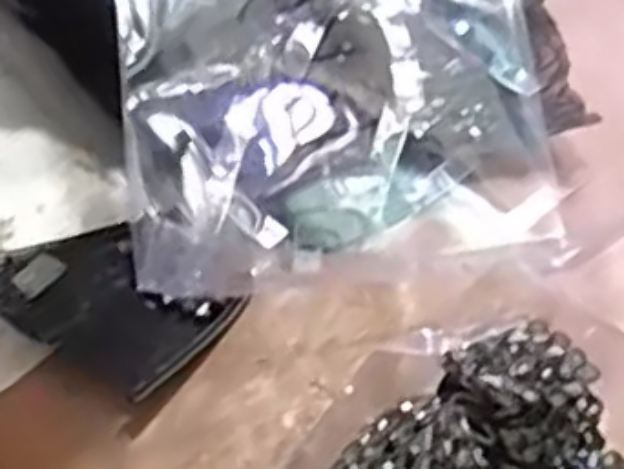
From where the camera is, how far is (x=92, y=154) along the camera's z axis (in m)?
0.492

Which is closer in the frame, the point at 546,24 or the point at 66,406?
the point at 66,406

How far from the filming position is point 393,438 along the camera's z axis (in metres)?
0.348

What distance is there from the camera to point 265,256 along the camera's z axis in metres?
0.397

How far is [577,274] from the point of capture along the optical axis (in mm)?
445

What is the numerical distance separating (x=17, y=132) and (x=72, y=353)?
0.416 ft

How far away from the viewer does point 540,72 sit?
0.475m

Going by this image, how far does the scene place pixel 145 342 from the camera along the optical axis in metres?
0.427

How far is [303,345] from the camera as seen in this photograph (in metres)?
0.432

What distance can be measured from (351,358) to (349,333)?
0.42 inches

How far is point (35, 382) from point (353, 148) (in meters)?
0.160

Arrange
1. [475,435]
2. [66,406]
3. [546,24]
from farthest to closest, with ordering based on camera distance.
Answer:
[546,24] > [66,406] > [475,435]

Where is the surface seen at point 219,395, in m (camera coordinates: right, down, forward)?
(-0.037, 0.064, 0.421)

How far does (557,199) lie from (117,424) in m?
0.210

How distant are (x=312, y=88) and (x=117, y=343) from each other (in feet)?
0.437

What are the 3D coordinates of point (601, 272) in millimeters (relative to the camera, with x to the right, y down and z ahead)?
(125, 16, 448)

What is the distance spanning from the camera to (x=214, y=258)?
0.399 metres

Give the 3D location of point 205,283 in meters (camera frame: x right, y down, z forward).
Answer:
(-0.039, 0.018, 0.388)

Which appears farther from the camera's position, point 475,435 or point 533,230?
point 533,230

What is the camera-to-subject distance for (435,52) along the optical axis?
46.2cm

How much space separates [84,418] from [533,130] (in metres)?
0.230

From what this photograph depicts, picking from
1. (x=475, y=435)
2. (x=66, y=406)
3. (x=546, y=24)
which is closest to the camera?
(x=475, y=435)
